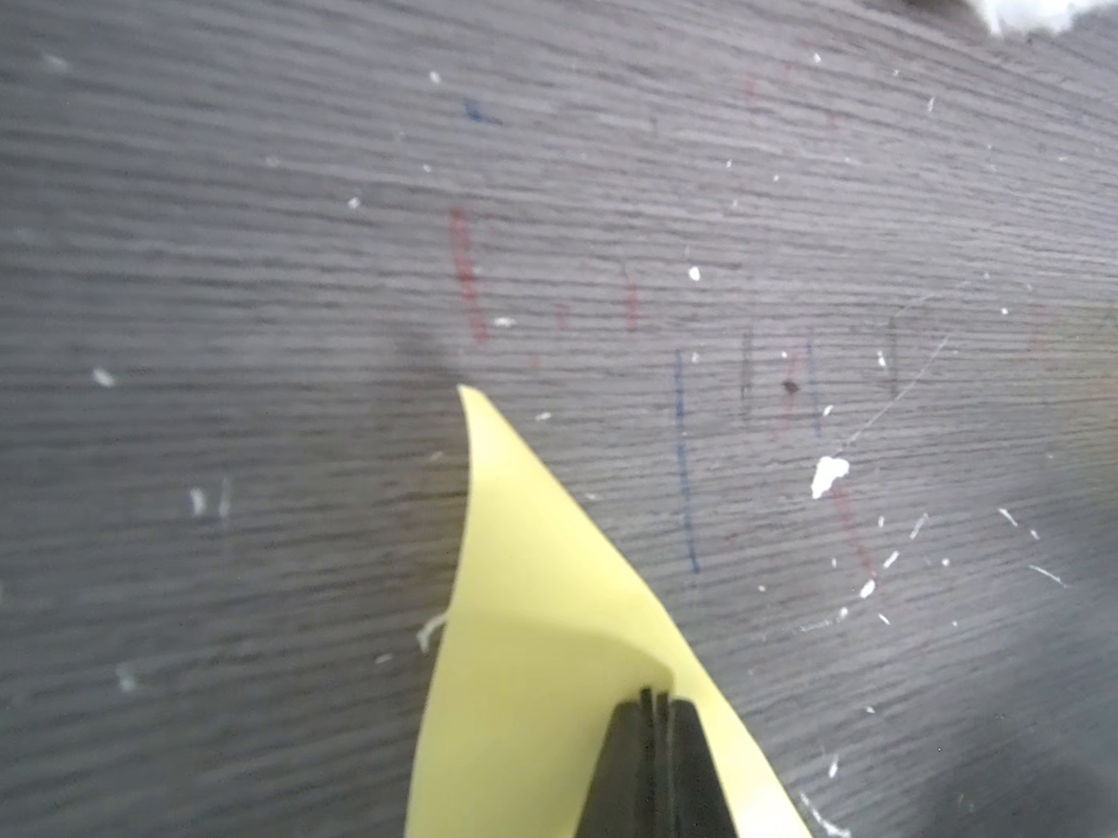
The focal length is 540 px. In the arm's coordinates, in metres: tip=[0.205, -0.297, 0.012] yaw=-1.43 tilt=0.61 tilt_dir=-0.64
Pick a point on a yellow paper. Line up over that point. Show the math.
Yellow paper: at (525, 603)
Where the gripper would land: (632, 735)
Offset right in the image ≈ -0.020 m
Offset up in the image ≈ 0.026 m
Image right, in the arm's axes = (cos(yaw), sin(yaw)) = (cos(-1.43), sin(-1.43)) = (0.140, -0.990)
Image up, in the arm's axes = (-sin(yaw), cos(yaw)) = (0.990, 0.140)
Move = offset right * image right + offset up * image up = -0.020 * (0.140, -0.990) + 0.026 * (0.990, 0.140) = (0.023, 0.023) m
New position = tip + move = (0.205, -0.297) + (0.023, 0.023) = (0.228, -0.274) m
Distance to move = sqrt(0.023^2 + 0.023^2) = 0.033 m
Already lined up (within 0.02 m)? 0.033 >= 0.02, so no
